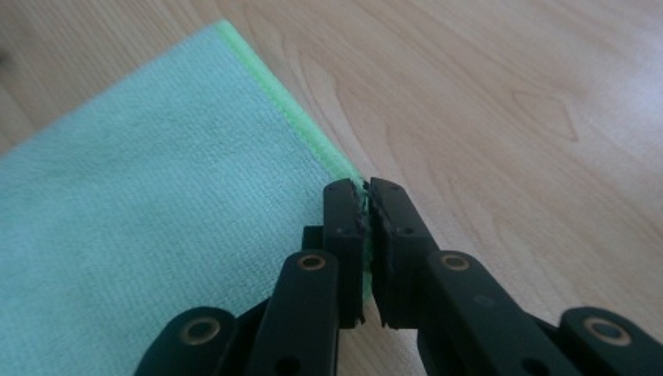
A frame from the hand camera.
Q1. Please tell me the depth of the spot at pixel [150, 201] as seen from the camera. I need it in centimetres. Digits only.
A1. 10.1

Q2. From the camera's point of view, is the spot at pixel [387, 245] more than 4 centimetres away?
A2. yes

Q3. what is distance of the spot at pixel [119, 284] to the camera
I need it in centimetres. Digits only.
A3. 9.4

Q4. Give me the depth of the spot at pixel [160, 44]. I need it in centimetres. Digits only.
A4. 15.3

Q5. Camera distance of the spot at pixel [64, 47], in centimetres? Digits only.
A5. 15.3

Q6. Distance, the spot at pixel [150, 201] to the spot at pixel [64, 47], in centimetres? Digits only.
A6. 10.9

